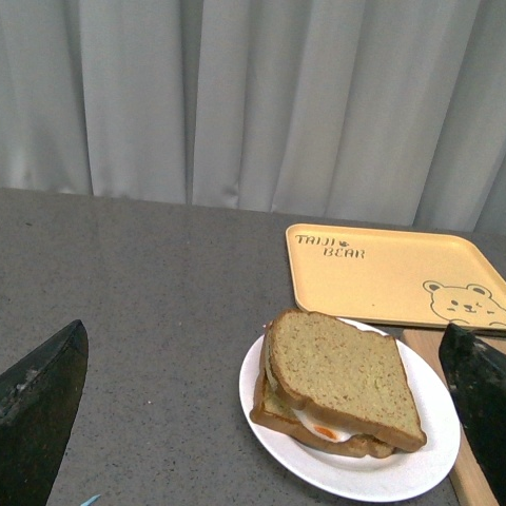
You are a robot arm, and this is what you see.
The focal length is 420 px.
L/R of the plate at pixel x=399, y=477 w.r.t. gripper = right
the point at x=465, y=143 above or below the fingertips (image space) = above
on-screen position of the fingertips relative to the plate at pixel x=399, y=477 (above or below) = above
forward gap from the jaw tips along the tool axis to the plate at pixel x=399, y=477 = 0.13m
